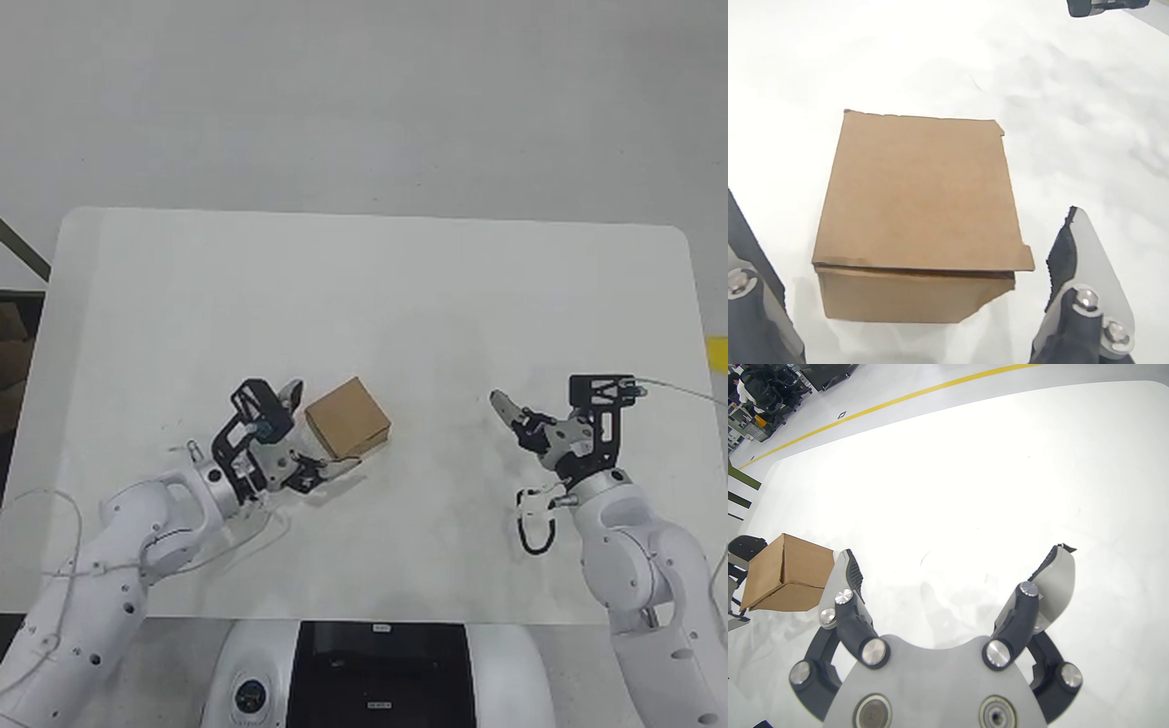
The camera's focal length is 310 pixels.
Out of pixel (907, 109) and pixel (983, 279), closest to the camera is pixel (983, 279).
Checking pixel (1106, 362) against pixel (1164, 156), the one with less depth is pixel (1106, 362).
The estimated distance from pixel (859, 303) to pixel (983, 279) is 0.062 m.
